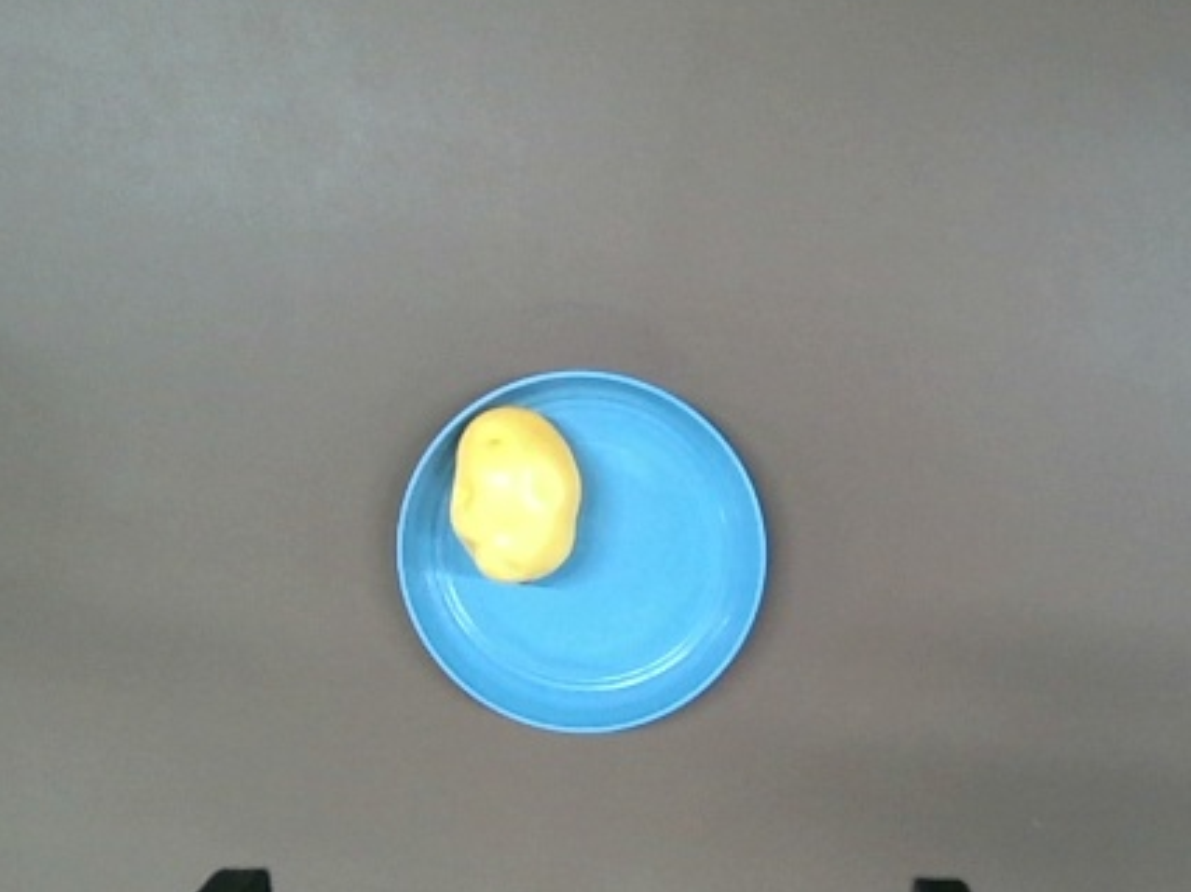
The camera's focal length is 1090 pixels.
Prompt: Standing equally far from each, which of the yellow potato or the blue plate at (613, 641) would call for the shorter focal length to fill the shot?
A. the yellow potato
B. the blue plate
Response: B. the blue plate

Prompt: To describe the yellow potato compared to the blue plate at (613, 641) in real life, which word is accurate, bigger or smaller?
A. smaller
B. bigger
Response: A. smaller

